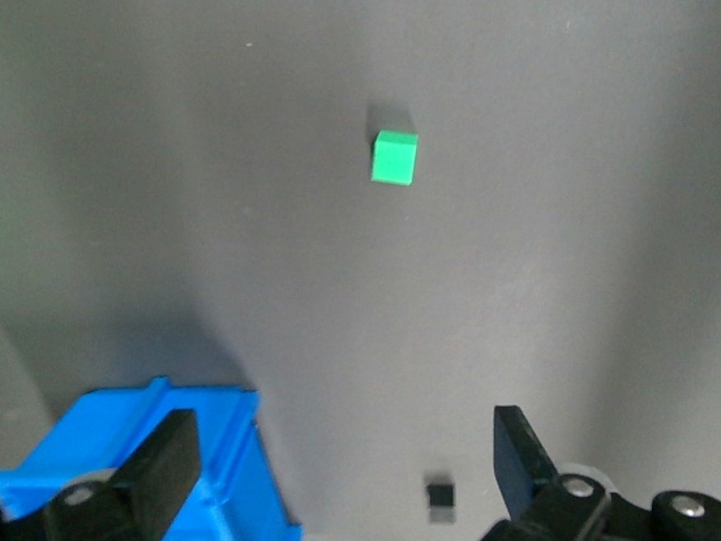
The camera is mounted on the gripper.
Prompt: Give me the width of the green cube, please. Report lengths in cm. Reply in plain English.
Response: A grasp on the green cube requires a jaw opening of about 3.6 cm.

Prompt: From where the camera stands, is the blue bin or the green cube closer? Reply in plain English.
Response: In this photo, of the blue bin and the green cube, the one closer to the camera is the green cube.

